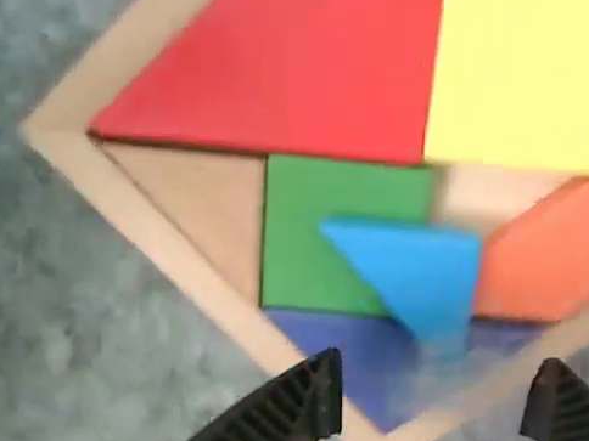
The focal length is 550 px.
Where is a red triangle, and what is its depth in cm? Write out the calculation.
Pixel: (289, 71)
Edge pixels: (158, 56), (431, 77)
Span in pixels = sqrt((431 - 158)^2 + (77 - 56)^2) = 274 px
True span: about 5.6 cm
Distance = focal length * true span / span in pixels = 550 * 5.6 / 274 = 11.2 cm
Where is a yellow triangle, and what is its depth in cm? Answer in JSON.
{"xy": [556, 79], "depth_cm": 11.6}
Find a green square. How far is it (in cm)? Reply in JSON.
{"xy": [308, 275], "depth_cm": 13.4}
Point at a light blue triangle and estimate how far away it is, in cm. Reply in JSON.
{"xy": [421, 269], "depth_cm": 13.0}
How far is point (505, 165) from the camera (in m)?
0.123
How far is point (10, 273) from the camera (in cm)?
14.3
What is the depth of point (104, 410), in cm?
16.0
